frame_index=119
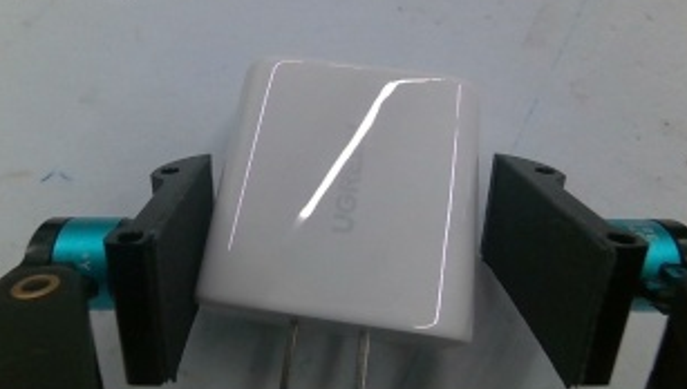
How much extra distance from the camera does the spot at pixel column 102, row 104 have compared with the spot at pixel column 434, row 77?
Approximately 3.6 cm.
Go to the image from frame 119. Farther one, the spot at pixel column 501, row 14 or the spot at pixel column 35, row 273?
the spot at pixel column 501, row 14
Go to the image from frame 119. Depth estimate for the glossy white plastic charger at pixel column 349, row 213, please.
Its depth is about 7.7 cm.
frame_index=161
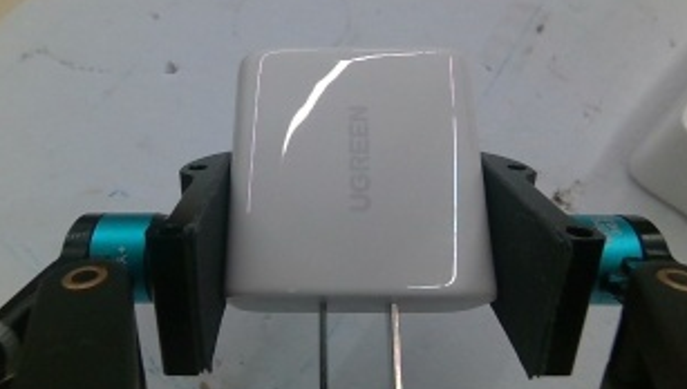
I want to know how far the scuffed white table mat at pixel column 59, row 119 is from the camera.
Close to 19.0 cm.
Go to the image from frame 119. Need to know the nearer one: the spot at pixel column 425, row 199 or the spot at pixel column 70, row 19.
Looks like the spot at pixel column 425, row 199.
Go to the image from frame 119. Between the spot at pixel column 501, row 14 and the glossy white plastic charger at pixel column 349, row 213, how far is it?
Roughly 9.1 cm.
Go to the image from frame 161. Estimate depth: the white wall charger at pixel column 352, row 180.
Its depth is about 8.4 cm.
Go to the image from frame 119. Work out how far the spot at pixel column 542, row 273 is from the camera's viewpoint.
That's 8.1 cm.
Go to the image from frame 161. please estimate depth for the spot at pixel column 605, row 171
17.3 cm or so.
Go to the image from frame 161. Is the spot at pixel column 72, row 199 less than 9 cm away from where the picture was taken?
no
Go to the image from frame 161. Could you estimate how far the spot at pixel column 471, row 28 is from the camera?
About 20.3 cm.
